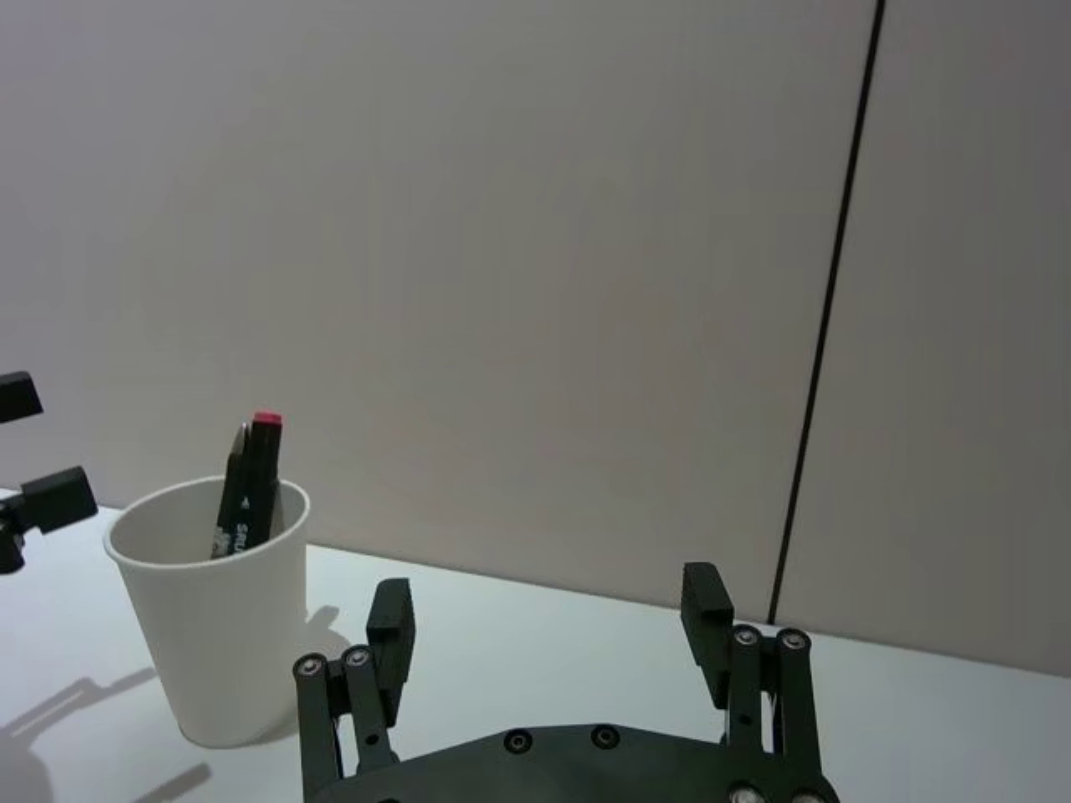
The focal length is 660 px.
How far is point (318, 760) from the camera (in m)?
0.118
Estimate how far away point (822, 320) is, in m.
0.348
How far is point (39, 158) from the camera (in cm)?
43.9
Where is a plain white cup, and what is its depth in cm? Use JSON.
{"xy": [221, 619], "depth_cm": 29.1}
